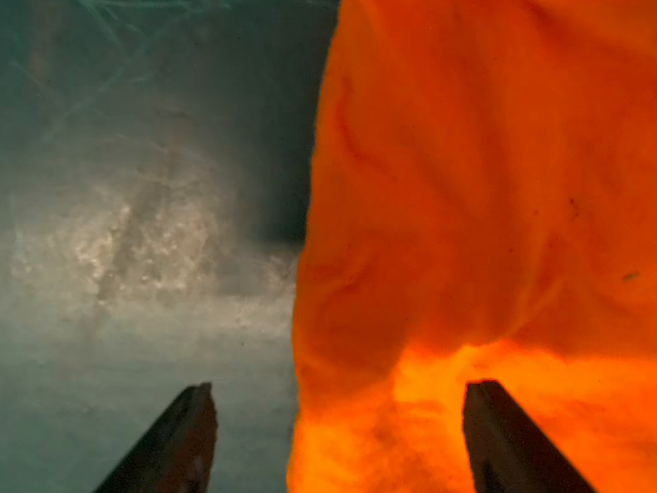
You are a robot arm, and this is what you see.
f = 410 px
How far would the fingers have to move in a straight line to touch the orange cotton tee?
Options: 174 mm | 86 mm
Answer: 86 mm
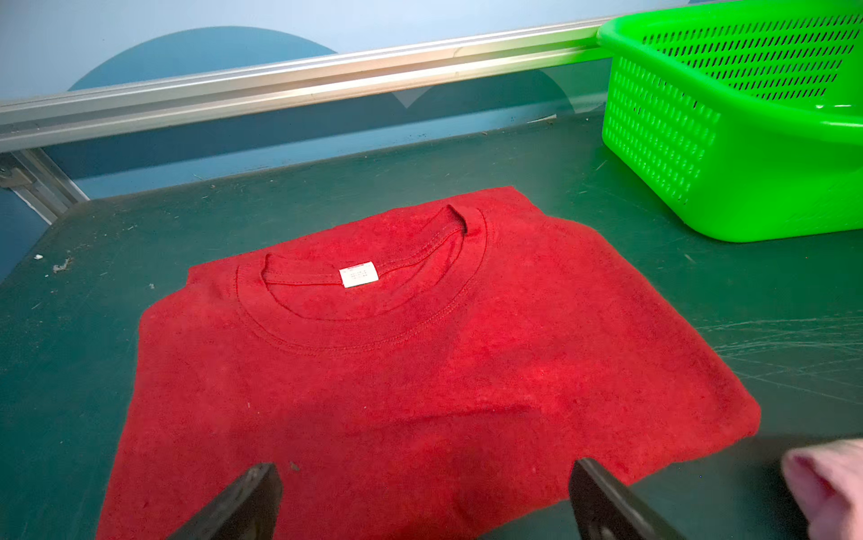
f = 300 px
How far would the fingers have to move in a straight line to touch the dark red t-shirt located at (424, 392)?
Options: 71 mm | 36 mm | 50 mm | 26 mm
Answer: 71 mm
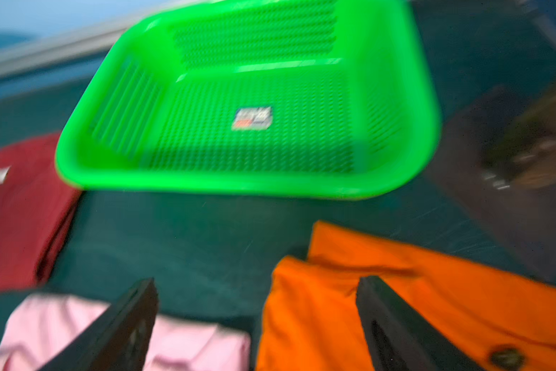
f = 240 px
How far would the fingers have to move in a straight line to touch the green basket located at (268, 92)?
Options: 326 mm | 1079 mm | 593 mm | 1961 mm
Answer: 326 mm
